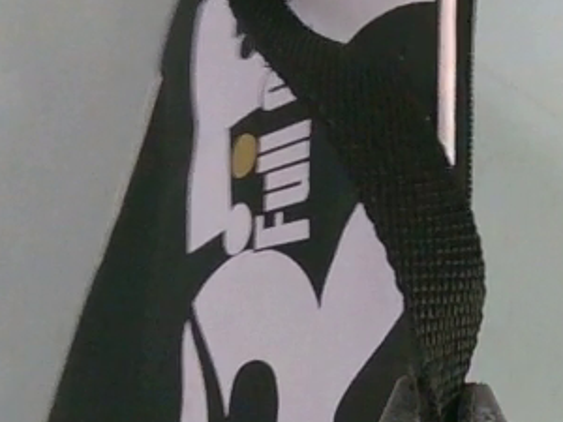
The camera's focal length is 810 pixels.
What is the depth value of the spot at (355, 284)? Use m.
That's 0.162 meters.
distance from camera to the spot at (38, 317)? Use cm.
Depth: 30.3 centimeters.
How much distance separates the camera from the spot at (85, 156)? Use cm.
Depth: 31.6 centimeters.
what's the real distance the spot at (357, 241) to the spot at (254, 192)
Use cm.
Estimated: 5.0 centimeters.
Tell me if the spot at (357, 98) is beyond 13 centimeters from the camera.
Yes.
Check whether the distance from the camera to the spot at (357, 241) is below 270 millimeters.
Yes.
